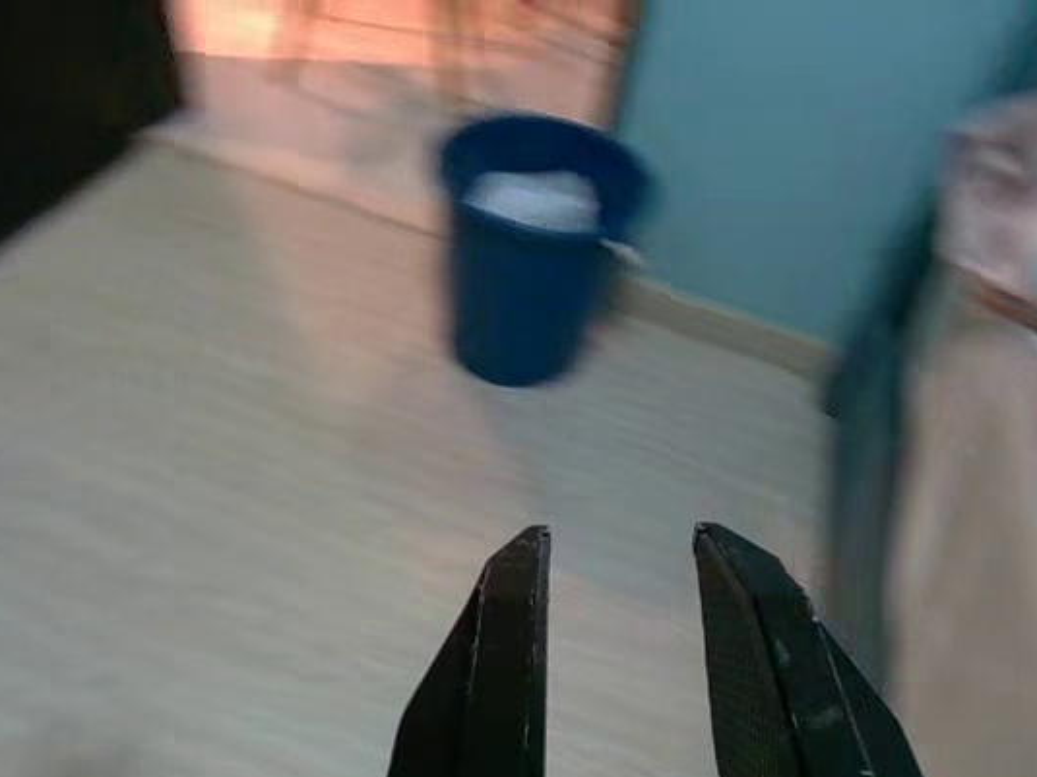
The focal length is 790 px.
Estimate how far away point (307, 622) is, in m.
0.85
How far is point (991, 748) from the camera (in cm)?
47.4
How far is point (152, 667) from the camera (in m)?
0.81
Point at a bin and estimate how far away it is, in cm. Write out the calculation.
Position in the image: (534, 270)
Endpoints: (446, 249), (630, 249)
Apparent size = 630 − 446 = 184 px
Physical size ≈ 23.2 cm
Distance = focal length × physical size / apparent size = 790 × 23.2 / 184 = 99.6 cm
